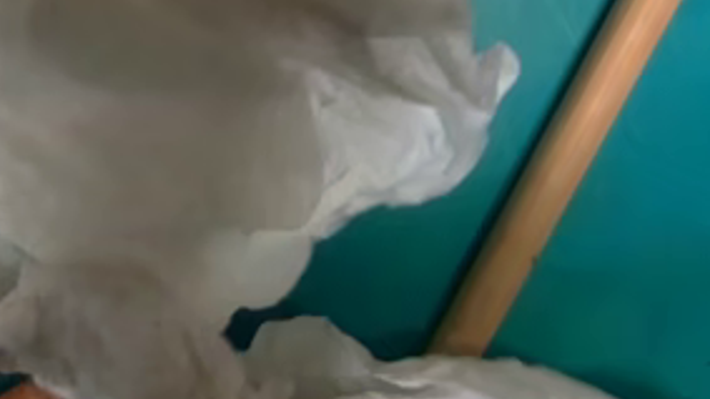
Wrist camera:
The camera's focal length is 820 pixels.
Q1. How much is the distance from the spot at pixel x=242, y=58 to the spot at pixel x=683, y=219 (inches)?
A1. It comes to 3.0 in.

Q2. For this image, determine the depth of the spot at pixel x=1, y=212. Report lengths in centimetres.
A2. 7.5 cm, roughly.

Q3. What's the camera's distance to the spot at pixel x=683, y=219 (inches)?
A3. The depth is 5.0 in.

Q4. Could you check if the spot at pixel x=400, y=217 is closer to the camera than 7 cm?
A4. Nope

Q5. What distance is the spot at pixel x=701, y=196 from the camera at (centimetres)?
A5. 12.7 cm.

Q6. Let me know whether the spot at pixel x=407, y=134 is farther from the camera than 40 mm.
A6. Yep

